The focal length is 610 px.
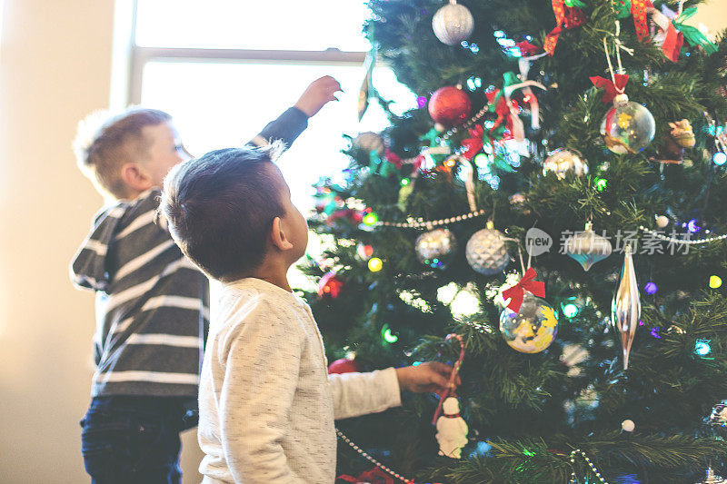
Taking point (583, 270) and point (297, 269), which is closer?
point (583, 270)

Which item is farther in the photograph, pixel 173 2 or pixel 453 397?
pixel 173 2

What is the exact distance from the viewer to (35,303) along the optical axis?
6.63 ft

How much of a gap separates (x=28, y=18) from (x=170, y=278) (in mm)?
1365

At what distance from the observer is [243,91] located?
2.25m

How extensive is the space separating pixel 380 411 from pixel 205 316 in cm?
41

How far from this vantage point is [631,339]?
40.3 inches

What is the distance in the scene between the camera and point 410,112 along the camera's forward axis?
4.41 feet

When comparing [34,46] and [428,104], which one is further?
[34,46]

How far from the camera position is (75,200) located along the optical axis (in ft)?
6.64

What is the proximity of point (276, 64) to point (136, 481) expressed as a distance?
5.12ft

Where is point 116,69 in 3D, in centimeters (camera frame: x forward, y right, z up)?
(209, -84, 59)

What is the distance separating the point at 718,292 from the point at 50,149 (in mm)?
1959

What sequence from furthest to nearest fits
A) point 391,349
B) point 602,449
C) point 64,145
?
point 64,145, point 391,349, point 602,449

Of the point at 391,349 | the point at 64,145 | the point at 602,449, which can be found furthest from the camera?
the point at 64,145

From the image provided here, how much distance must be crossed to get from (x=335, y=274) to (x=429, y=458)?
403mm

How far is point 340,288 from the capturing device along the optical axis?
1260mm

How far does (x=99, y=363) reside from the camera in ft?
4.15

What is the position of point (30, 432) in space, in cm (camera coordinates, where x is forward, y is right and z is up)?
(200, -109, -62)

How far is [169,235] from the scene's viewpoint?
1.25 m

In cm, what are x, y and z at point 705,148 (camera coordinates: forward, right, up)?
(129, 72, 20)

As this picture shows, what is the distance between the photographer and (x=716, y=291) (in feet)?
3.82

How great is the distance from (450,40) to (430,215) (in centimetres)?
35
